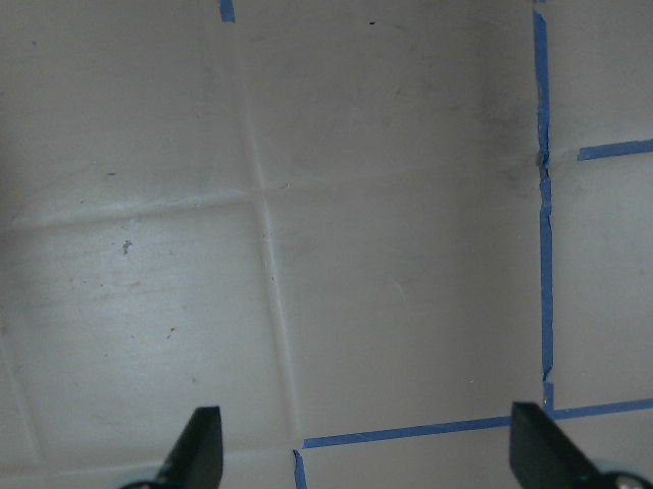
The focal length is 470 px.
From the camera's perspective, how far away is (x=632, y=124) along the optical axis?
1.272ft

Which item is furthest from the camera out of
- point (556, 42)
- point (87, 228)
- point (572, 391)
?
point (572, 391)

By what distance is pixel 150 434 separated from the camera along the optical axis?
45.2 centimetres

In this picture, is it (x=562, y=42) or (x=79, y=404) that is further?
(x=79, y=404)

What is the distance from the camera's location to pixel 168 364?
0.436 metres

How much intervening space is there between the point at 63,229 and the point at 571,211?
435 millimetres

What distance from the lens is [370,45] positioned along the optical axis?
0.374 metres

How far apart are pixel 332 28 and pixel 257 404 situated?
33.6 centimetres

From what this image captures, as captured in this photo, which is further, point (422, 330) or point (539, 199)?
point (422, 330)

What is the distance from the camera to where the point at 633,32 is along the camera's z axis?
37.1 centimetres

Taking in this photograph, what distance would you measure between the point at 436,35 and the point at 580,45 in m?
0.115

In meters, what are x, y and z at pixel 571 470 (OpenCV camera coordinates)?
(0.057, 0.053, 0.110)

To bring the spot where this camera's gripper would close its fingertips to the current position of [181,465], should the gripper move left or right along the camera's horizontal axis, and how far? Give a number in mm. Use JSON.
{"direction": "left", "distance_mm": 47}

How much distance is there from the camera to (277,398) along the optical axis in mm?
444

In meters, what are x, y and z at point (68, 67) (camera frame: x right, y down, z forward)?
(-0.207, -0.141, 0.377)

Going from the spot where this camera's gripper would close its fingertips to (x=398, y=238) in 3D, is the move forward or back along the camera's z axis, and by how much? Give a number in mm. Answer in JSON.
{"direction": "forward", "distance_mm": 250}

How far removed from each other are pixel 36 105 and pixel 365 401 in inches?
15.04

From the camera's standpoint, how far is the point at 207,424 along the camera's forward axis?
0.133m

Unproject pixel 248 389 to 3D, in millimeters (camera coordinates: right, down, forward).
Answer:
(-75, 135, 442)

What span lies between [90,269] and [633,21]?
0.491 meters

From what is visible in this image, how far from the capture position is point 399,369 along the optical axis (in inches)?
17.23

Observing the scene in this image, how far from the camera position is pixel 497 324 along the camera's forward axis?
0.428 meters

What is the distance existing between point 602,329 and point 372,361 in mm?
210

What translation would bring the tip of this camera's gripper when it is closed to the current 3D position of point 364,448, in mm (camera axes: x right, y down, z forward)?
(23, 139, 296)

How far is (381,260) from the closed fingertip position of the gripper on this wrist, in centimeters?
26.0

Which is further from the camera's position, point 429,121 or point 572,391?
point 572,391

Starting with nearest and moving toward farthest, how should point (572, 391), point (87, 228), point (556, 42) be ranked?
point (556, 42) < point (87, 228) < point (572, 391)
